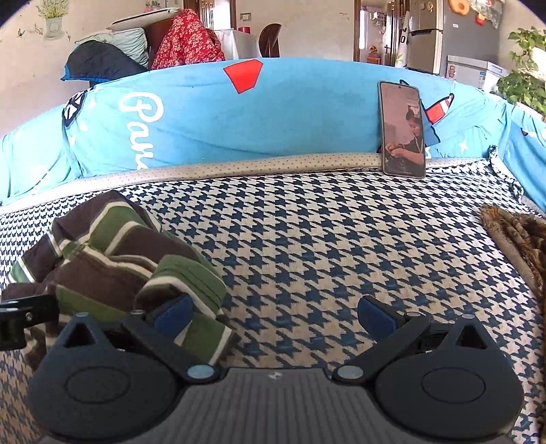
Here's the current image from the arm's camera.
The camera sees point (435, 251) at a depth of 9.1 in.
The camera sees point (338, 33) at a depth of 104.3 in.
The camera sees point (355, 31) at a depth of 102.0 in.
